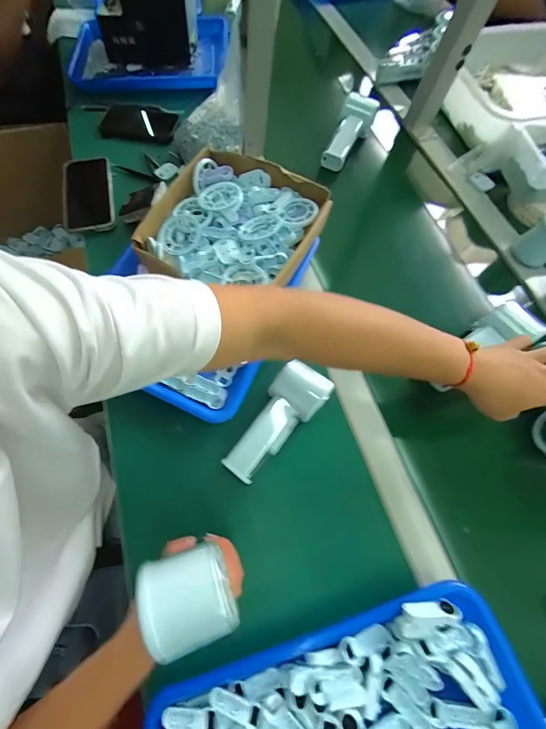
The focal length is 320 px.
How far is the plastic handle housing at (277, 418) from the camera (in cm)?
36.9
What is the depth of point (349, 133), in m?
0.555
